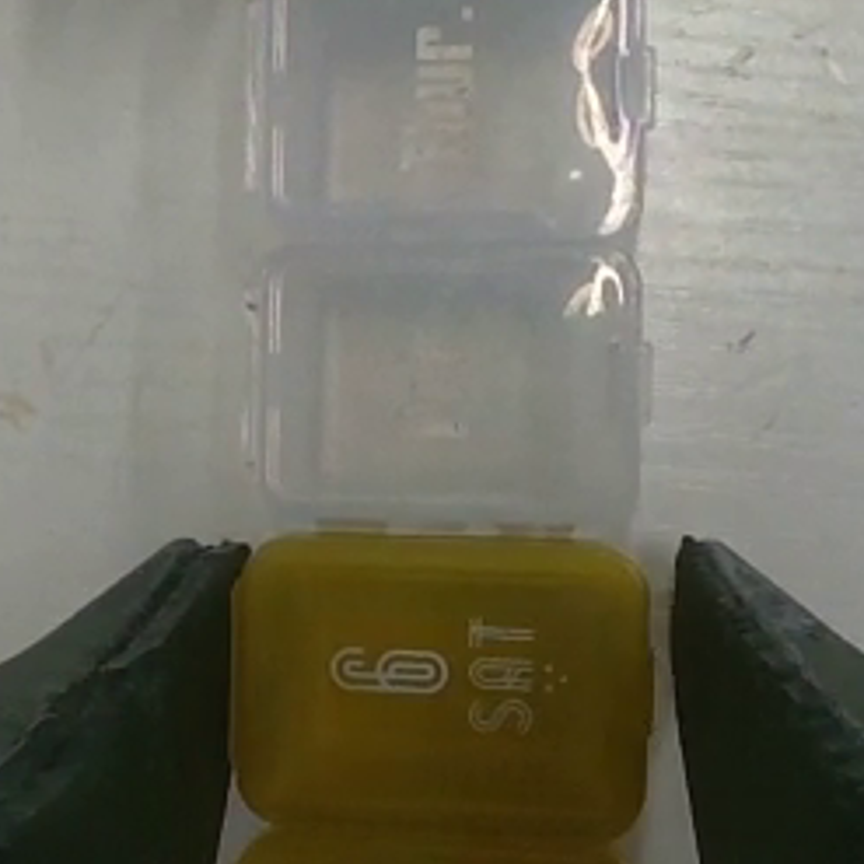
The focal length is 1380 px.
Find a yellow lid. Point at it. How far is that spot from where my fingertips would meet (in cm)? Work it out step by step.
Where the fingertips would meet: pixel (453, 575), depth ≈ 14.9 cm
Yellow lid: pixel (425, 676), depth ≈ 13.0 cm
Ahead = object depth - fingertip depth = 13.0 - 14.9 = -1.9 cm
Right of the fingertips ≈ -0.3 cm
Down from the fingertips ≈ 0.7 cm
Total distance = sqrt(ahead^2 + right^2 + down^2) = sqrt((-1.9)^2 + (-0.3)^2 + 0.7^2) = 2.0 cm
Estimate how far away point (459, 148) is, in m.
0.134
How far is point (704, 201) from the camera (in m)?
0.153
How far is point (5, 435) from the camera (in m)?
0.163
